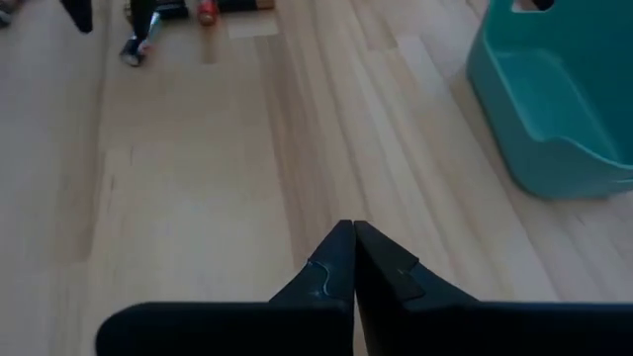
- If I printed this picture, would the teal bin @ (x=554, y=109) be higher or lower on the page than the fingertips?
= Higher
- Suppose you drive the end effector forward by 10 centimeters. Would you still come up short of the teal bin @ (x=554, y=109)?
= Yep
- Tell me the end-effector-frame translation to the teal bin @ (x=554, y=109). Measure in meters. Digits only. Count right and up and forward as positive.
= (0.170, 0.021, 0.153)
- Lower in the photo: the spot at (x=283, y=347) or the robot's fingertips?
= The spot at (x=283, y=347)
